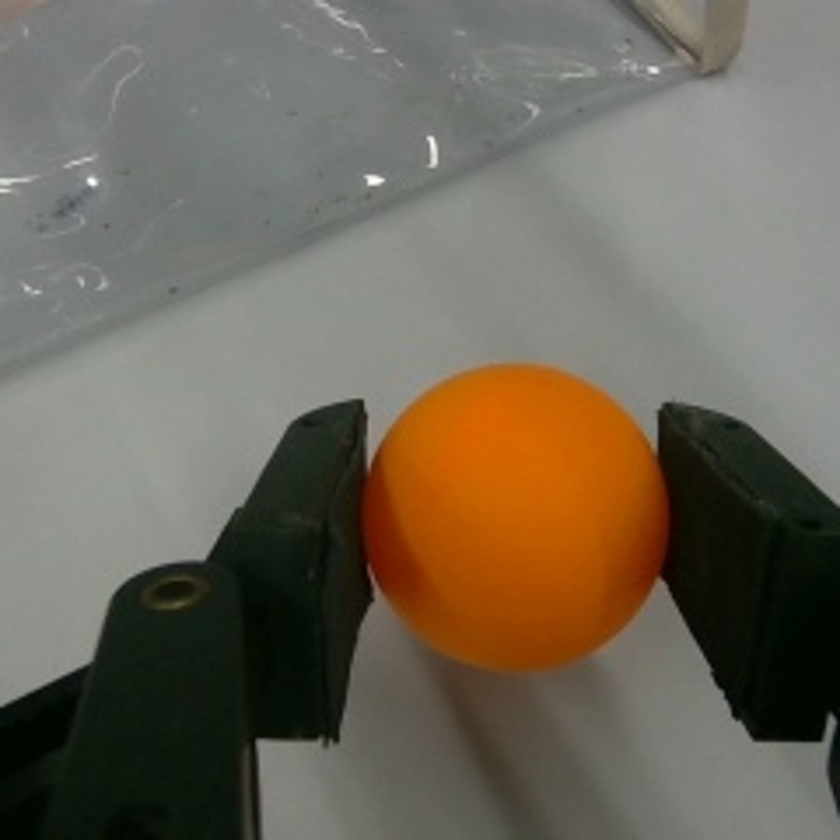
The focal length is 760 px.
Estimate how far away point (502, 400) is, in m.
0.081
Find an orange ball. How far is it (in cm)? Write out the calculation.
Location: (516, 495)
Endpoints: (516, 365), (516, 670)
Size in the image = 670 - 365 = 305 px
Actual size ≈ 3.3 cm
Depth = focal length · actual size / size in the image = 760 · 3.3 / 305 = 8.2 cm
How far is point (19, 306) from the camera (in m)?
0.154
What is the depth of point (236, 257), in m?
0.162
